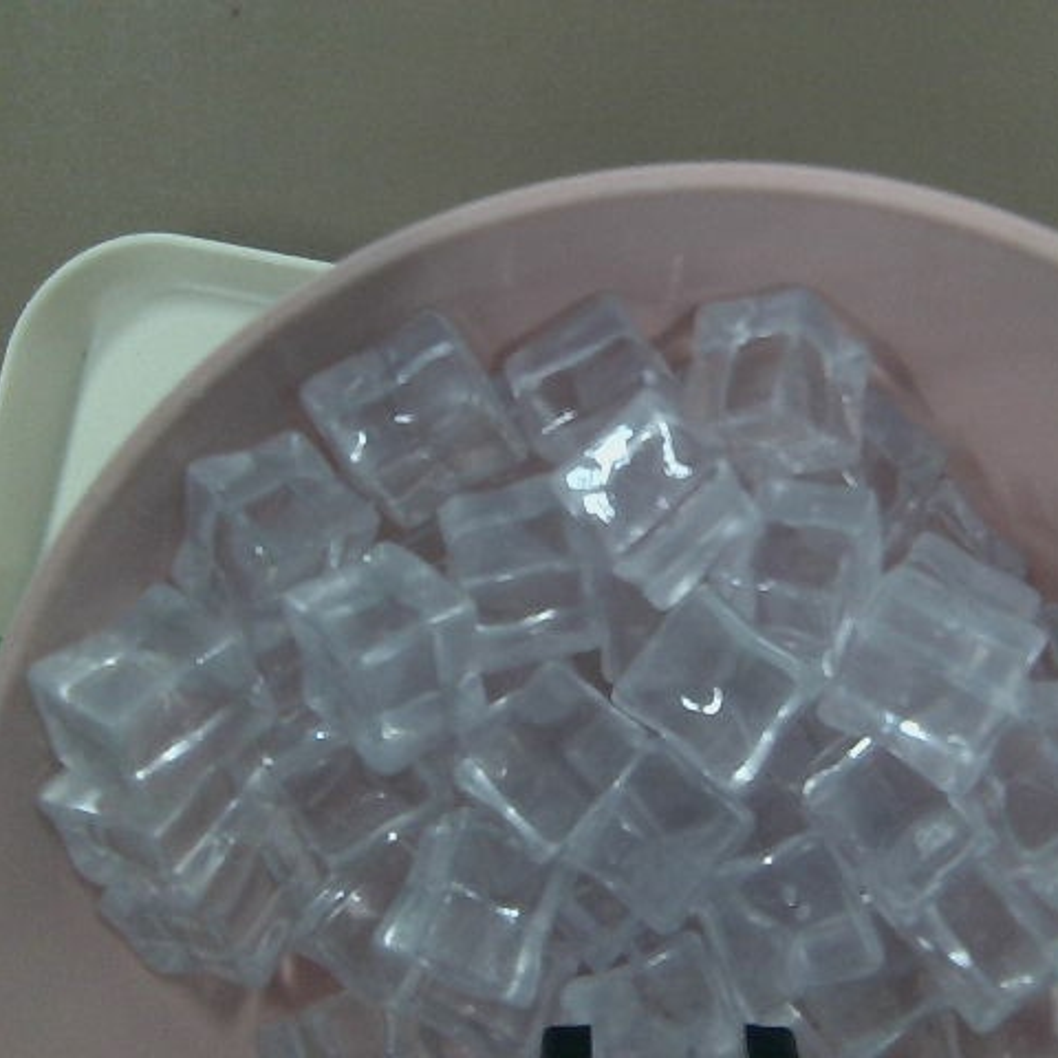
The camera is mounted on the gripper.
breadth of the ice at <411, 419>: 1.0 in
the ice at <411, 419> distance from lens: 6.0 in
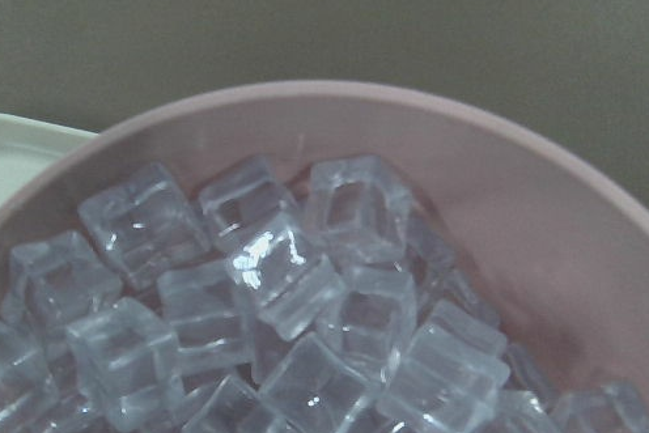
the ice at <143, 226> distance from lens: 6.1 in
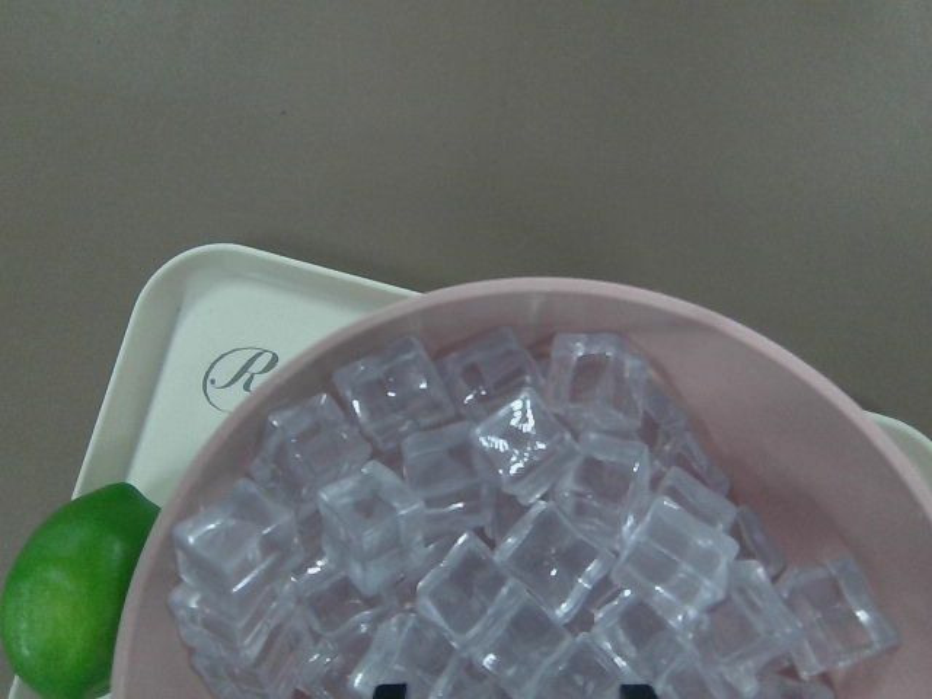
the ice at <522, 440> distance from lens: 7.4 in
